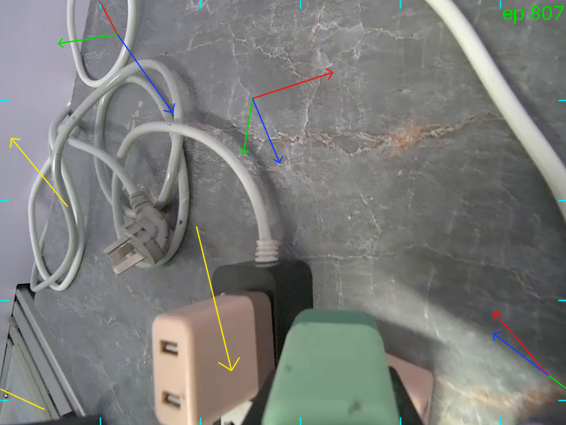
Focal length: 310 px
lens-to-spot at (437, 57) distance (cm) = 13.3
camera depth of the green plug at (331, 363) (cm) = 6.8
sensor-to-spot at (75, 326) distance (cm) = 38.6
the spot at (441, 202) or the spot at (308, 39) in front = spot at (441, 202)
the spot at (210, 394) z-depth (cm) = 12.2
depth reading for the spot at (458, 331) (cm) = 12.5
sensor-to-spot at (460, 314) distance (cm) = 12.4
